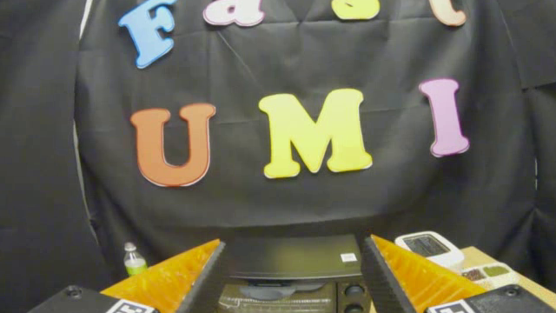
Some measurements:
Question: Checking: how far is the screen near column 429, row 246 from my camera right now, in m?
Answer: Approximately 0.565 metres

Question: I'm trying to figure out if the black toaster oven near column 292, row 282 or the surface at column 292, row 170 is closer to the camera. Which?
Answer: The black toaster oven near column 292, row 282

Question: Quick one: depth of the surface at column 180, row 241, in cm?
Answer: Approximately 87.7 centimetres

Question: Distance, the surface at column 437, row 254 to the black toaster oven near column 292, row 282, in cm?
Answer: Approximately 31.9 centimetres

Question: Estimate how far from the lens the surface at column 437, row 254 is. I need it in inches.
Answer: Approximately 20.2 inches

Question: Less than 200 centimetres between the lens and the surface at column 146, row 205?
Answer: Yes

